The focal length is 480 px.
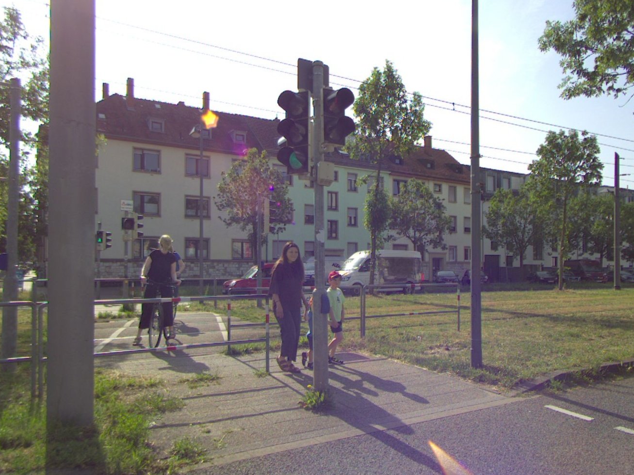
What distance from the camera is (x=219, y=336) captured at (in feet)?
28.3

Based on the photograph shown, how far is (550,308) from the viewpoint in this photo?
1413cm

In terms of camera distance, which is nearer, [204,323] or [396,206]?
[204,323]

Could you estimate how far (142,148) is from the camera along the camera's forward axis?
35527 millimetres

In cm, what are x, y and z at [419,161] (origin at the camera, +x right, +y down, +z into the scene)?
(1103, -783, 5162)

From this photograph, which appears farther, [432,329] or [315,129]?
[432,329]

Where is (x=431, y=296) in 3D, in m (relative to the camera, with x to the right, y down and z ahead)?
(4.43, 2.21, 18.35)

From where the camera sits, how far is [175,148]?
36.6m

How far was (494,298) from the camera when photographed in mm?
17716

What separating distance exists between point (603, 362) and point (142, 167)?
112 ft

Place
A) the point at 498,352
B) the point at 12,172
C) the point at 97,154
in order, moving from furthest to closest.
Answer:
the point at 97,154 > the point at 498,352 > the point at 12,172

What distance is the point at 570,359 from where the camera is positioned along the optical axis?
6248 mm

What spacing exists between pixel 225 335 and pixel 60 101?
5281 mm

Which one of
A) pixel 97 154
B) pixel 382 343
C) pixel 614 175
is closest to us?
pixel 382 343

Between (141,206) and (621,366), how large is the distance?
111 feet

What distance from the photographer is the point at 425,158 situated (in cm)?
5142

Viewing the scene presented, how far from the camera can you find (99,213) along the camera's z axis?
33.7 m

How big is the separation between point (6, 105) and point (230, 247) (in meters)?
33.0

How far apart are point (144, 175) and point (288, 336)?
105 ft

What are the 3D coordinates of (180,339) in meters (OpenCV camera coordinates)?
(-2.37, 1.69, 8.20)

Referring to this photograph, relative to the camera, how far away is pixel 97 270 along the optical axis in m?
33.5

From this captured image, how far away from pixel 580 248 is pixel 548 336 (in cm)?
6379
